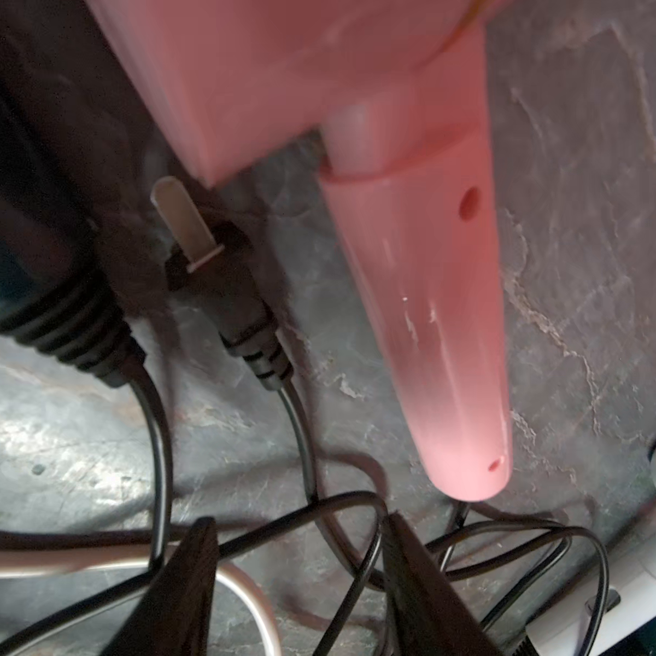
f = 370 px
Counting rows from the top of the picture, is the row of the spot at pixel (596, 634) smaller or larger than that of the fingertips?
Larger.
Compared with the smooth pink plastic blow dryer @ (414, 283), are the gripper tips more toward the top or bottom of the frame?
Bottom.
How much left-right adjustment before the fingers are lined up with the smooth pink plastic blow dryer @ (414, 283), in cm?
Right 2.4 centimetres.
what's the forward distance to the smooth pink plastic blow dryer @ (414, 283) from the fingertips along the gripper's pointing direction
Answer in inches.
0.4 inches.
